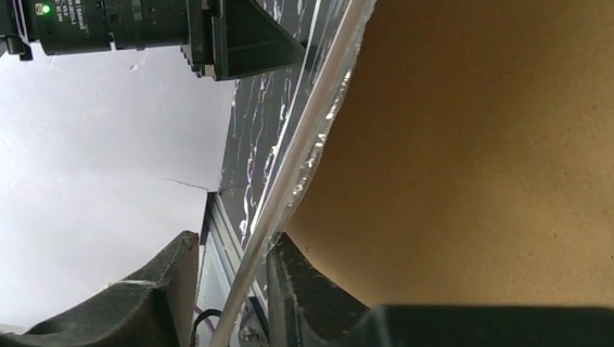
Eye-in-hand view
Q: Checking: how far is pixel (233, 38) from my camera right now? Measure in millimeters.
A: Pixel (233, 38) sits about 355 millimeters away.
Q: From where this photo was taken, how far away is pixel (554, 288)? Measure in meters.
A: 0.191 meters from the camera.
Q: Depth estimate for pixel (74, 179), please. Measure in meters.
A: Maybe 0.579 meters.
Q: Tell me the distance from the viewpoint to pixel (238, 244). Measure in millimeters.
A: It's 565 millimeters away.
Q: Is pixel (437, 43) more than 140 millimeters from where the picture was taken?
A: yep
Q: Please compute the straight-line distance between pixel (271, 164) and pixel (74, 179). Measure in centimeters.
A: approx 28.6 centimeters
